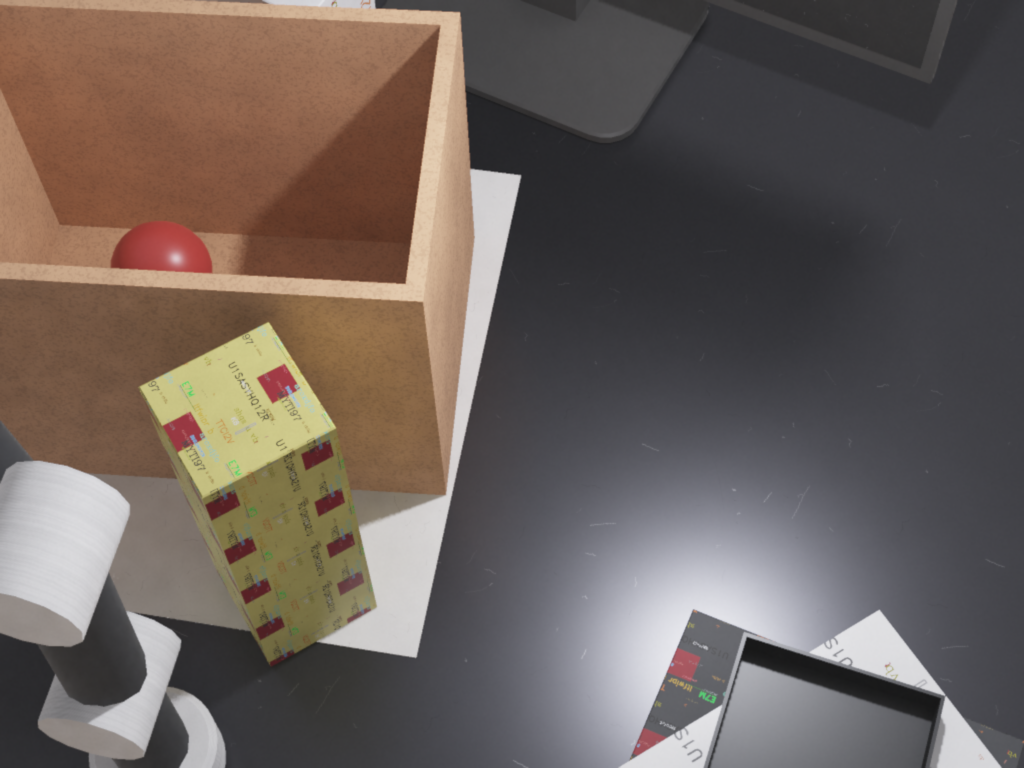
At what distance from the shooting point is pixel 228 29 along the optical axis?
94.3 cm

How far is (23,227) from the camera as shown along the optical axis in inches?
41.67

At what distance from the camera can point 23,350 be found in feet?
2.963

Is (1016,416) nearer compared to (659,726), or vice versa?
(659,726)

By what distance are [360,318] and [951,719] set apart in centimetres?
38.7

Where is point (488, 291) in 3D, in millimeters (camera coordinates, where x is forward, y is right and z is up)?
(1096, -16, 63)

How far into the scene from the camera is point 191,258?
96.3cm

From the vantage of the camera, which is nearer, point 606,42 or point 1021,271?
point 1021,271

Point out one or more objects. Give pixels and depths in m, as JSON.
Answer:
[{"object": "box", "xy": [265, 489], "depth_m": 0.796}]

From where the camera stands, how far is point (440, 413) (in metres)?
0.951

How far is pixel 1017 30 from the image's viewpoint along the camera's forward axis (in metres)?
1.207

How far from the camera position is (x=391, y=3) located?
1220 millimetres

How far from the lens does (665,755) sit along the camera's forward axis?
873 millimetres

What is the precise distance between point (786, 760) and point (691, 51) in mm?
561

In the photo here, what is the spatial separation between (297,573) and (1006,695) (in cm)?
41.8

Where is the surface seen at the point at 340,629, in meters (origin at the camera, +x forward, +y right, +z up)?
(0.973, -0.103, -0.148)

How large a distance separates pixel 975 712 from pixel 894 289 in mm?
297

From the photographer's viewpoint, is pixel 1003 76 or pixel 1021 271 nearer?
pixel 1021 271
